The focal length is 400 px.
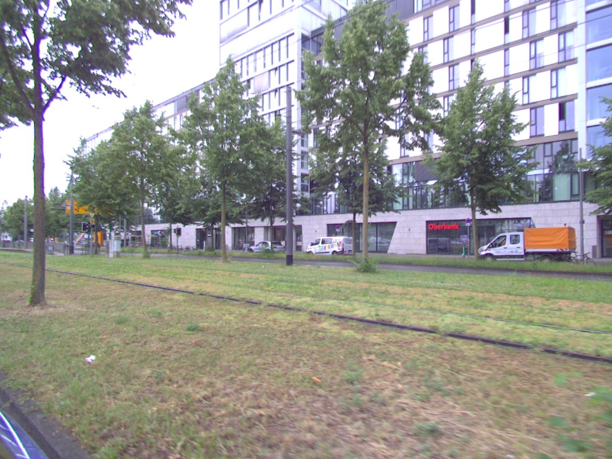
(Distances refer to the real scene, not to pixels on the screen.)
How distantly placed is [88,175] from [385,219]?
29.5m

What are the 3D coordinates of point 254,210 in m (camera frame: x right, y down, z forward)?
(-5.01, -1.77, 39.68)

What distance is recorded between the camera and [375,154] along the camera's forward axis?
30424 millimetres

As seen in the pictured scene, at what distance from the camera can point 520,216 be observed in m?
34.8

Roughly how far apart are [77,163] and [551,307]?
38.1 m

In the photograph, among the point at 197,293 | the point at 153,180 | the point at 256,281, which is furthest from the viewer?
the point at 153,180

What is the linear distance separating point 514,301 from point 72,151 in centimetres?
3905

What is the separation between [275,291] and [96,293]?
4.93 meters

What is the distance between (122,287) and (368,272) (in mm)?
8735

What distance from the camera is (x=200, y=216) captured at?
1924 inches

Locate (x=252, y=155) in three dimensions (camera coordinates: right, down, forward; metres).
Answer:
(-2.84, -3.89, 21.89)

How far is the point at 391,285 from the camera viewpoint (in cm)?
1185

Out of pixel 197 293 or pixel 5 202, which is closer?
pixel 197 293

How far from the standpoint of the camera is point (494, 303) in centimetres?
830

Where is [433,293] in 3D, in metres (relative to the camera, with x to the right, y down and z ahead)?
(3.16, 1.54, 9.72)

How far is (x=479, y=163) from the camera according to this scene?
23.2 meters

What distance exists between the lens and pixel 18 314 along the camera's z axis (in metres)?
7.61

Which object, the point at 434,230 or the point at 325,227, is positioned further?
the point at 325,227

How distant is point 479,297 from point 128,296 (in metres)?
8.56

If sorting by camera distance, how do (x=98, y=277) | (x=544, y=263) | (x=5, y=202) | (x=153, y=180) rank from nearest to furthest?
(x=98, y=277)
(x=544, y=263)
(x=153, y=180)
(x=5, y=202)

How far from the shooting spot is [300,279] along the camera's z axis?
13.8m

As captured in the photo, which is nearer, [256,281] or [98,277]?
[256,281]

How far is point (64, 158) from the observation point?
36.1 metres
